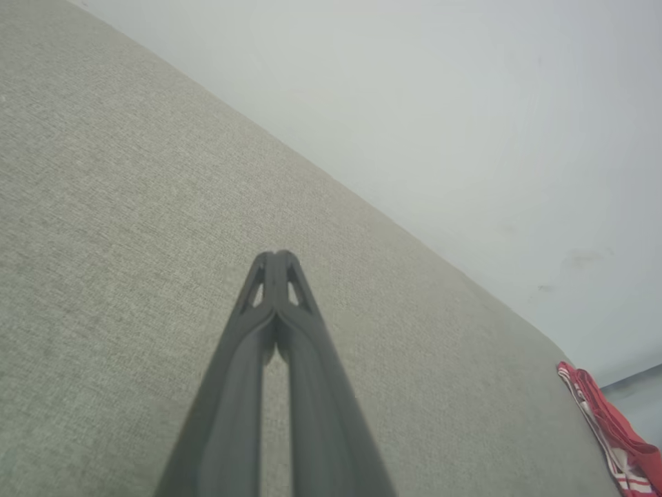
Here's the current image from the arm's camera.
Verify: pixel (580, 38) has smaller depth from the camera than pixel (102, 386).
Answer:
No.
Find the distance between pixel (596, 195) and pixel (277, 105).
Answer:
66.2 cm.
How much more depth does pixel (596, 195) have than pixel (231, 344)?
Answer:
65.9 cm.
